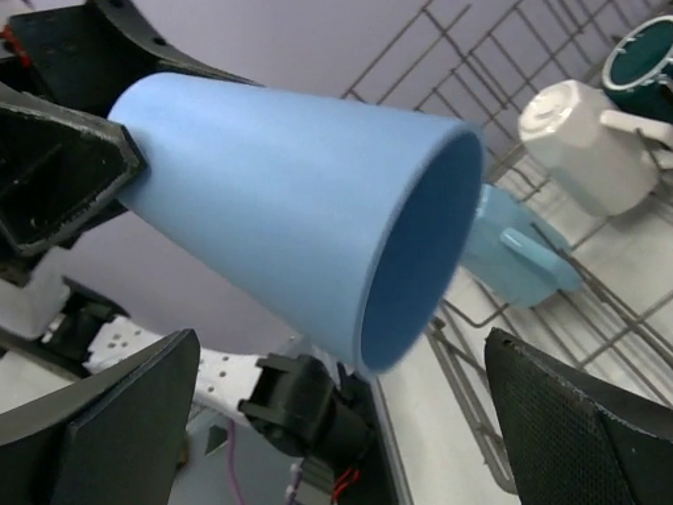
[request] To place the white mug @ column 584, row 145 at the horizontal centre of the image, should we move it left or right?
[reply] left
[request] Judging by the photo, is the light blue mug @ column 511, row 251 more to the left or more to the right than the dark teal mug @ column 661, row 67?
[reply] left
[request] Looking at the picture, is the white mug @ column 584, row 145 down or up from the light blue mug @ column 511, row 251? Just say which.
[reply] up
[request] Looking from the light blue mug @ column 511, row 251 in the image, is the dark teal mug @ column 661, row 67 up or down?
[reply] up
